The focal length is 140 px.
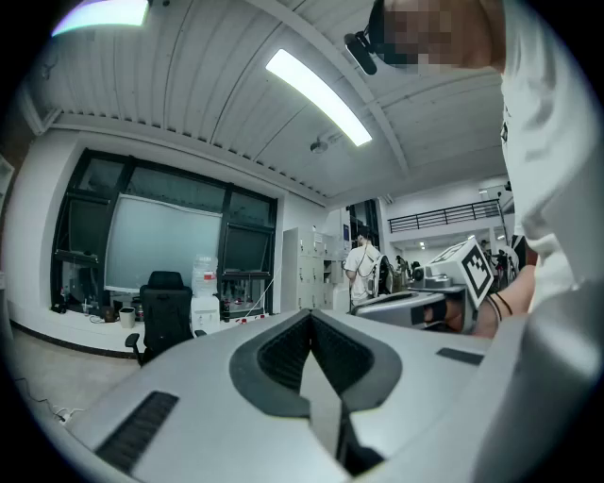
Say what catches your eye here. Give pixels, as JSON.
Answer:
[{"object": "person", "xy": [361, 269]}]

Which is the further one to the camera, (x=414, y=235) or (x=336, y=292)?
(x=414, y=235)

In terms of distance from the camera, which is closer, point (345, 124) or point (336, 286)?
point (345, 124)

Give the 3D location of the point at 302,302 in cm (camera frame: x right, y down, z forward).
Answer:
(-4.1, 91.9, 202.6)

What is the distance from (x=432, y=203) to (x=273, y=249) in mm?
7739

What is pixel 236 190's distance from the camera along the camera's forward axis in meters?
2.314

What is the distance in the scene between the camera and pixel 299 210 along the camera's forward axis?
9.351 ft

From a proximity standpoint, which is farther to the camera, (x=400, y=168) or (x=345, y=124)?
(x=400, y=168)

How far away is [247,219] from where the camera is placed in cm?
251.7

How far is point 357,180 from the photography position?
2616mm

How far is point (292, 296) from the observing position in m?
2.045

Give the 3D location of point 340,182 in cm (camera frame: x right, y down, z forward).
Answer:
(70.7, -118.2, 272.0)

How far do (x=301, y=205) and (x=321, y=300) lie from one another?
1.892 metres

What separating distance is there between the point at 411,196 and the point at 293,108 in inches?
303.68

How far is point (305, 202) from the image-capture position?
3.015 metres

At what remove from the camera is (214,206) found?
7.028 ft

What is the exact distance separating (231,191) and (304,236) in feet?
4.790

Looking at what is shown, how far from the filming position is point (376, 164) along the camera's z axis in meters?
2.102
